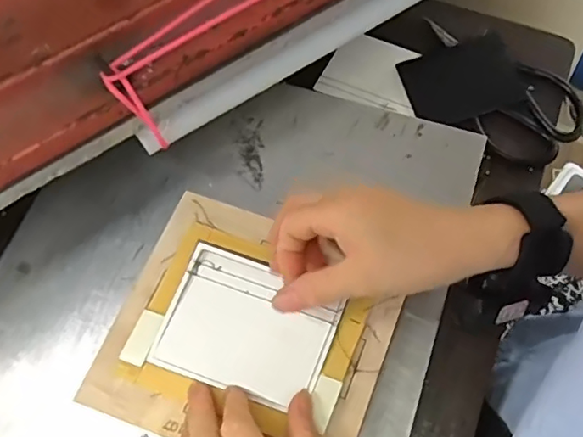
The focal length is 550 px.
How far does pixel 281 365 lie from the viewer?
35.9 centimetres

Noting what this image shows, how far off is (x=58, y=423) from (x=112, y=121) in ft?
0.663

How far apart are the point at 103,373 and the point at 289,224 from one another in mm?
157

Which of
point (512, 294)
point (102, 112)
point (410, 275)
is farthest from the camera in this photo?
point (102, 112)

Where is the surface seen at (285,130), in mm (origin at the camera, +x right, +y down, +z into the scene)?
(-2, -72, 459)

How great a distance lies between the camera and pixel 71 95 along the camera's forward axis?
380mm

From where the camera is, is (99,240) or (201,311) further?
(99,240)

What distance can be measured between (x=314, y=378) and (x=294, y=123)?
0.209 metres

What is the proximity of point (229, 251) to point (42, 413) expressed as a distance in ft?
0.535

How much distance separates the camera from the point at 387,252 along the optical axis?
307 mm

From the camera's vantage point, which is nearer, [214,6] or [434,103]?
[214,6]

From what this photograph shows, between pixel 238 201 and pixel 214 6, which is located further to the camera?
pixel 238 201

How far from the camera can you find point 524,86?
0.477 m

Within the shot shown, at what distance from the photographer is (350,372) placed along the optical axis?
1.183 feet

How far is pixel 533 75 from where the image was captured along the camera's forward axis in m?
0.480

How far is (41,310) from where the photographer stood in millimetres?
430

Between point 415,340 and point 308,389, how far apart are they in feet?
0.276

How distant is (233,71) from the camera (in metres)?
0.410

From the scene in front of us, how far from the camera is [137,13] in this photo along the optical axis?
0.375 m

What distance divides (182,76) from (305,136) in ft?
0.361

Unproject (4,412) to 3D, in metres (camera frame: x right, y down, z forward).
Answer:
(-0.186, 0.129, 0.403)

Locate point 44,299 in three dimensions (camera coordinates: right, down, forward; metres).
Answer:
(-0.172, 0.059, 0.433)

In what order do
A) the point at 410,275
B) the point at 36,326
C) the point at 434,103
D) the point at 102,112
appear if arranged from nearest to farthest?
the point at 410,275, the point at 102,112, the point at 36,326, the point at 434,103
